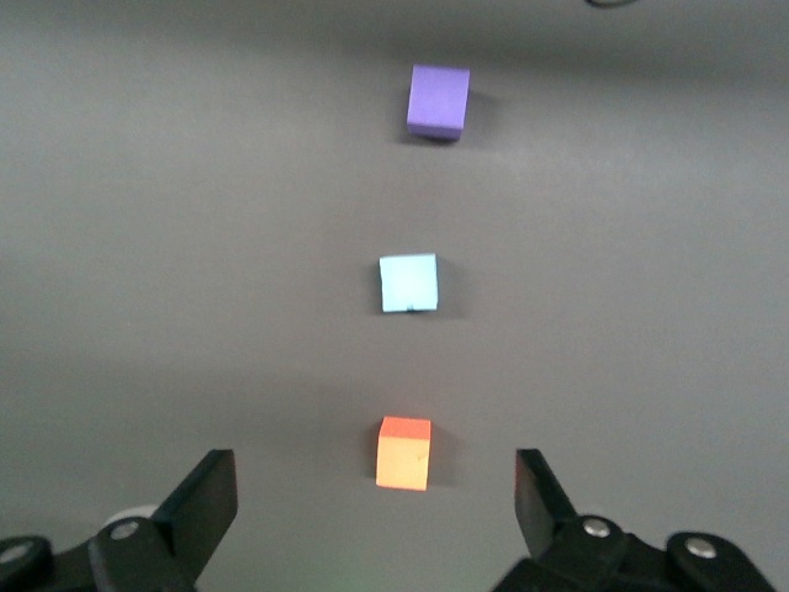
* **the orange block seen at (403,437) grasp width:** 5.9 centimeters.
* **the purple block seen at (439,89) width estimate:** 6.0 centimeters.
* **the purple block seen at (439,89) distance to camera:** 50.5 centimeters.
